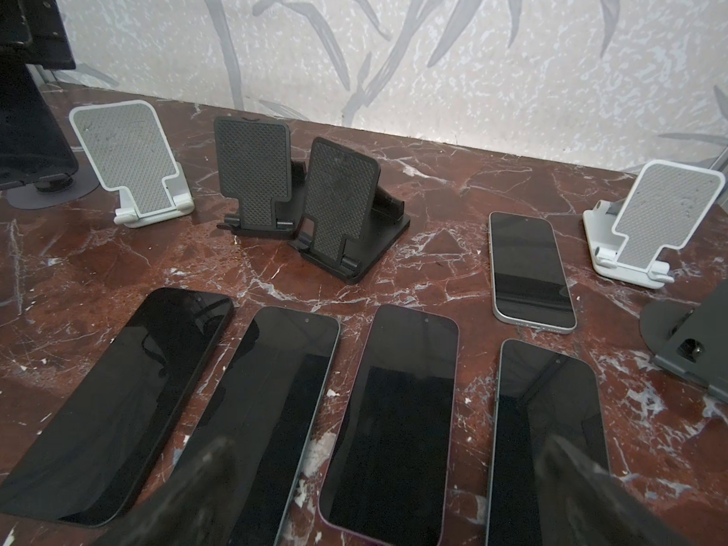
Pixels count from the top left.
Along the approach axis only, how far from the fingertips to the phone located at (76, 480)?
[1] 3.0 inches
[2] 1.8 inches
2
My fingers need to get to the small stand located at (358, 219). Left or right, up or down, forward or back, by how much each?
0.8 inches to the left, 0.4 inches up and 7.5 inches forward
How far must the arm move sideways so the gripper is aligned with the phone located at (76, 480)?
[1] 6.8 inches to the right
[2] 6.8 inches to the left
2
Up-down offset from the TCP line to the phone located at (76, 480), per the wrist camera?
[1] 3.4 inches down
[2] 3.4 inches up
1
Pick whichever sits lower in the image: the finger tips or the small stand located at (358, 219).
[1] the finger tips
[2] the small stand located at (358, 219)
1
